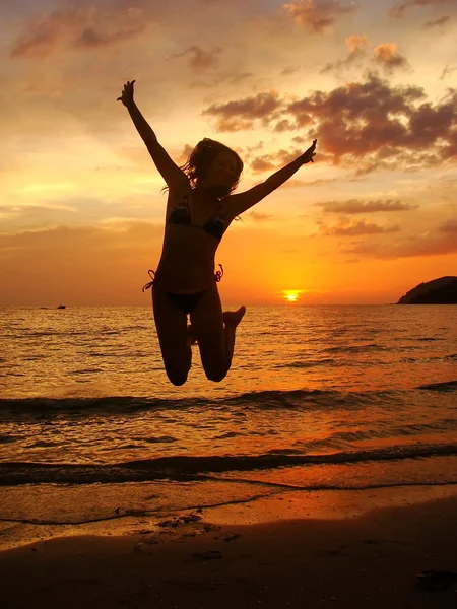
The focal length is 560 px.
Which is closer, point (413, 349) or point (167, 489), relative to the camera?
point (167, 489)

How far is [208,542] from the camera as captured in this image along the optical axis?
19.5ft

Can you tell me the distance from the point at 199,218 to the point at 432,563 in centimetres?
408

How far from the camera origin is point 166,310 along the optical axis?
5750 millimetres

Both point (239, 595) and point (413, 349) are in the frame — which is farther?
point (413, 349)

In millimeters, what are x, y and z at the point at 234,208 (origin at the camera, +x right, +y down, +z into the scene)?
(59, -1010, 5844)

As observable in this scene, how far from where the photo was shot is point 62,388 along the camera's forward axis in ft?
65.2

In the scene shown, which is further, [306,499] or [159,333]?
[306,499]

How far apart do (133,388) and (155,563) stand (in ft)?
47.6

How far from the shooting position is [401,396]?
58.2 ft

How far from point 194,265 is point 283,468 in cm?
505

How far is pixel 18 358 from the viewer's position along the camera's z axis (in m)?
29.5

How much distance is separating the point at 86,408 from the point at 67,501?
29.4 ft

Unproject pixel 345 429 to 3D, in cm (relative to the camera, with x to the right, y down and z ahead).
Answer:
(269, 288, 1273)

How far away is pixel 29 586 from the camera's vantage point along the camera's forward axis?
5020 mm

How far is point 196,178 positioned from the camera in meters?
5.83

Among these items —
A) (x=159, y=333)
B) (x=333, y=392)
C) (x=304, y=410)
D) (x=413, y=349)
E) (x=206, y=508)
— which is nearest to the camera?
(x=159, y=333)

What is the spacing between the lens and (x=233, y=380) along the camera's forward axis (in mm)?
21719

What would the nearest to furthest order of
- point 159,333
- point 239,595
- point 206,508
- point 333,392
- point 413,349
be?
point 239,595 < point 159,333 < point 206,508 < point 333,392 < point 413,349

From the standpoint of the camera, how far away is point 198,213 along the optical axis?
561cm

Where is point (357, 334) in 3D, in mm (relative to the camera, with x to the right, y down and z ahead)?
(11824, 2736, 50688)

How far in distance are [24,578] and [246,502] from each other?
3.08 meters

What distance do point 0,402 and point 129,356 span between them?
14.1m
